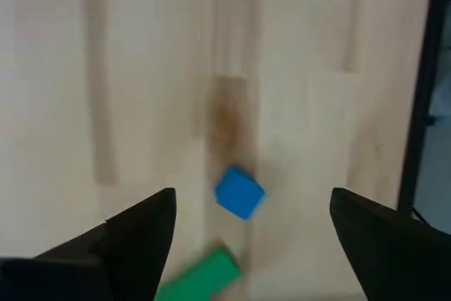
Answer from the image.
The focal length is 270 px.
Along the direction of approach, how far does the blue block at (239, 191) lie ahead of the tips (millimetres)? Leave out the unit. Answer: 101
Where's the green block at (209, 276) relative to you, gripper frame, all three ways (millimetres)? Leave out the unit. Count right and down and forward as positive. Answer: -29, 135, 97
